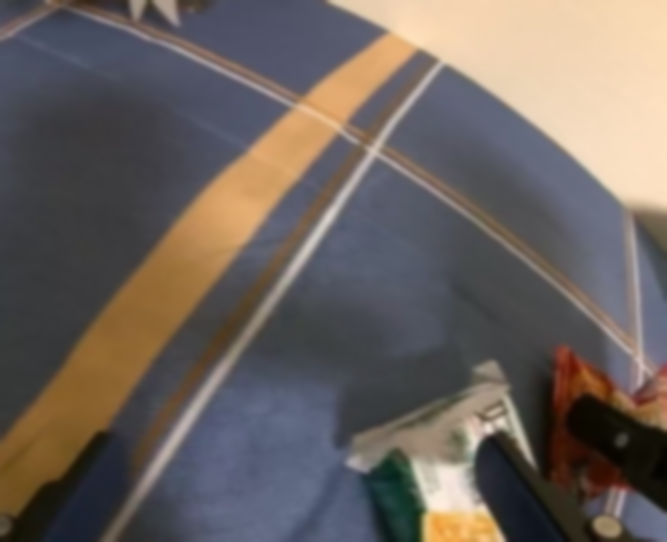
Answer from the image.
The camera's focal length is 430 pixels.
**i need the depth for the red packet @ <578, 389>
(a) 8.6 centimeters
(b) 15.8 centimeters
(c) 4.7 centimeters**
(b) 15.8 centimeters

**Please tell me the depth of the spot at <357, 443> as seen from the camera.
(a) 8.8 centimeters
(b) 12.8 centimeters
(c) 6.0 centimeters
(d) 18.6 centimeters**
(b) 12.8 centimeters

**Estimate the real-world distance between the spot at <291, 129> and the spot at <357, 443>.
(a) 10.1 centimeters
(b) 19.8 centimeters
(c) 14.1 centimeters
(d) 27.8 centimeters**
(c) 14.1 centimeters

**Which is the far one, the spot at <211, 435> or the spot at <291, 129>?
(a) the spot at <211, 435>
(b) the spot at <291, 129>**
(b) the spot at <291, 129>

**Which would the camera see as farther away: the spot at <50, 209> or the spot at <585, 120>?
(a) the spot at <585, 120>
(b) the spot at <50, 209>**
(a) the spot at <585, 120>

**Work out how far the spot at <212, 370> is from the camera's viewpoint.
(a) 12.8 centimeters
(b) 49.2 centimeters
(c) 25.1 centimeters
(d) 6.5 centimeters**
(a) 12.8 centimeters

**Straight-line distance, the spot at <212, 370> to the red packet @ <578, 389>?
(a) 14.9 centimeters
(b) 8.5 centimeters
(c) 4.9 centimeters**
(a) 14.9 centimeters

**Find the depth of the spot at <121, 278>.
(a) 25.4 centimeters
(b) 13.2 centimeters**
(b) 13.2 centimeters

